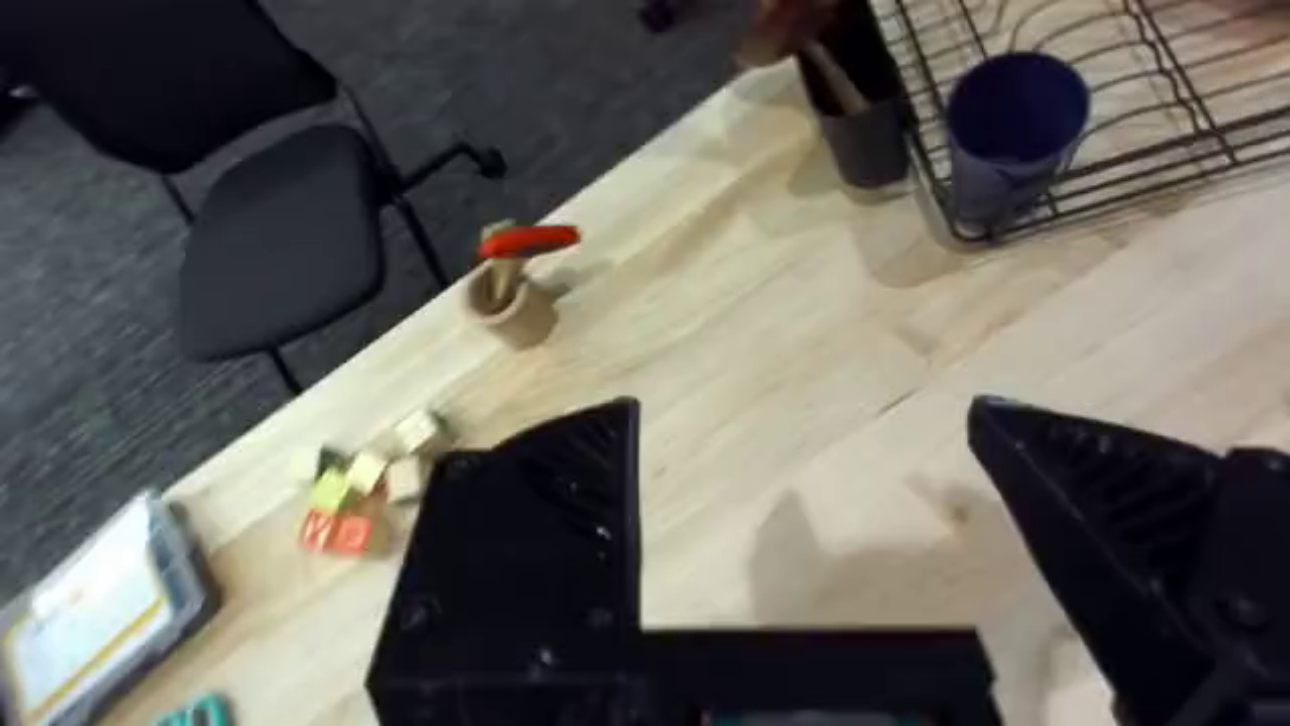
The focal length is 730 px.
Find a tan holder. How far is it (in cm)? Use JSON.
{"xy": [521, 323], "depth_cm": 58.8}
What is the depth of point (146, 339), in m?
2.064
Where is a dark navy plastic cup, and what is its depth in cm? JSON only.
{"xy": [1018, 99], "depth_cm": 46.2}
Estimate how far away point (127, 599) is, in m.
0.621
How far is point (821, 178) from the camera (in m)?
0.589
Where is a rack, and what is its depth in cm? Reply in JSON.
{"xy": [1180, 61], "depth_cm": 52.7}
